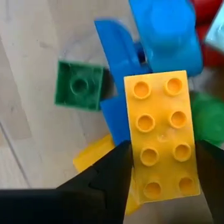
The distance separating pixel 114,184 and the yellow brick at 161,133 is roughly 4.1 centimetres.
The distance separating pixel 81,119 and pixel 10,122 is roughly 6.3 centimetres.
The distance separating pixel 202,20 and pixel 121,185 is roughly 11.0 centimetres.
The distance separating pixel 159,40 and pixel 193,210 is roughly 14.8 centimetres.
Relative to the camera, the yellow brick at 161,133 sits at a depth of 9.8 centimetres.
Of pixel 193,210 and pixel 121,185, the lower depth value goes to pixel 121,185.
Looking through the camera, pixel 202,20 is about 12.0 centimetres away.
